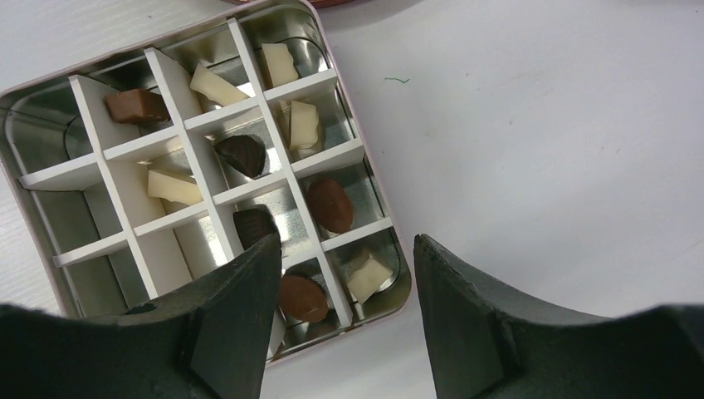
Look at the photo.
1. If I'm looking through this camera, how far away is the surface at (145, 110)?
Depth: 203 millimetres.
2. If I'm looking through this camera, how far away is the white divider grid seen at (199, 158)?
Depth: 191 millimetres.
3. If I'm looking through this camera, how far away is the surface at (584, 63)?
Depth: 248 millimetres.
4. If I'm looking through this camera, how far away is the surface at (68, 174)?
Depth: 192 millimetres.
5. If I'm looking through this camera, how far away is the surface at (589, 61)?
Depth: 248 millimetres.
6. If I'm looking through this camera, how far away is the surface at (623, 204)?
Depth: 249 millimetres.
